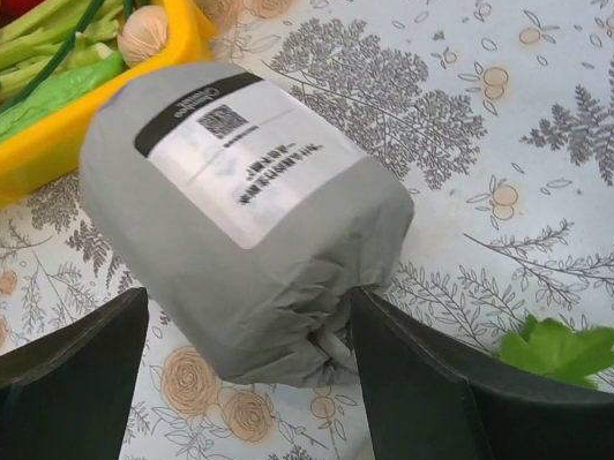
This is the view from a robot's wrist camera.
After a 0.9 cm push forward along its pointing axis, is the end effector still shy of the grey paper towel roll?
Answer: Yes
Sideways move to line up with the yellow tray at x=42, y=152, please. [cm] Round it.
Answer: 13 cm left
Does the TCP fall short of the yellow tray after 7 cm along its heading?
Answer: Yes
